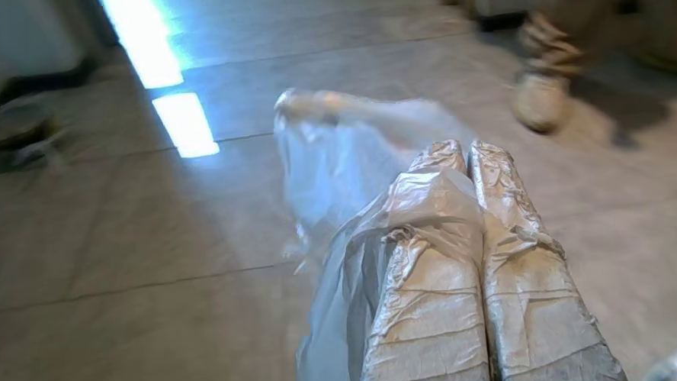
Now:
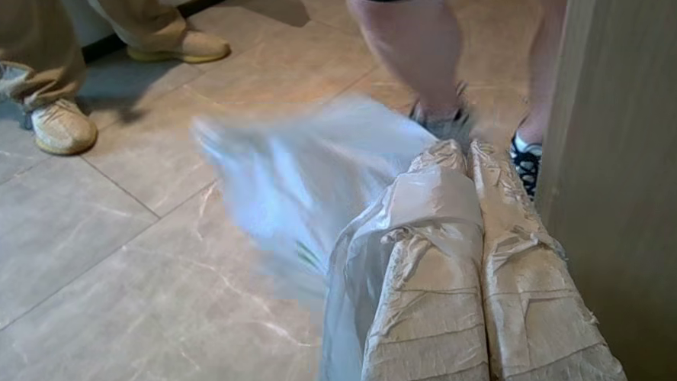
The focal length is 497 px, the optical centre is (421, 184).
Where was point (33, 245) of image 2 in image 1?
[210, 194]
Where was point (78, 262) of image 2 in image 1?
[244, 219]
